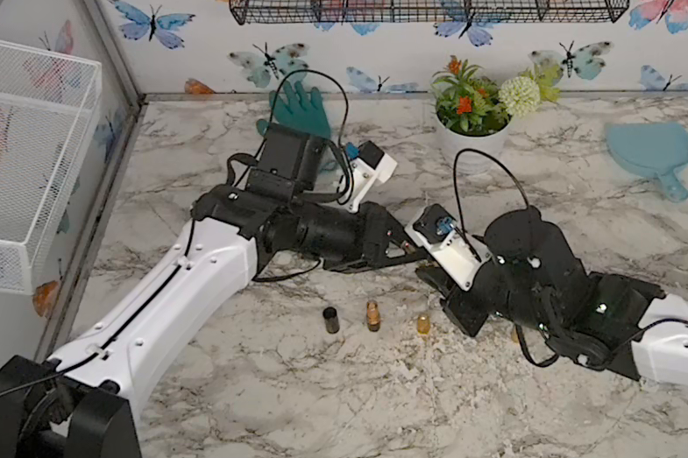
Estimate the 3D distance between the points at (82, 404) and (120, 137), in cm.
90.4
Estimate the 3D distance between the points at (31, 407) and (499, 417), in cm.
57.8
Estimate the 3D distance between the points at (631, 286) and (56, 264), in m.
0.890
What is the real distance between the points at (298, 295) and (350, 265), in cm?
29.6
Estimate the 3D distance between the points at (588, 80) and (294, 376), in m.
0.755
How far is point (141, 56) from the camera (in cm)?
120.0
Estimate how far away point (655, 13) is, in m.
1.145
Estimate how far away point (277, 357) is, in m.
0.917
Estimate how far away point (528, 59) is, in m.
1.212
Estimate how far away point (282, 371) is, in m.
0.902
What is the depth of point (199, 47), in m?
1.192
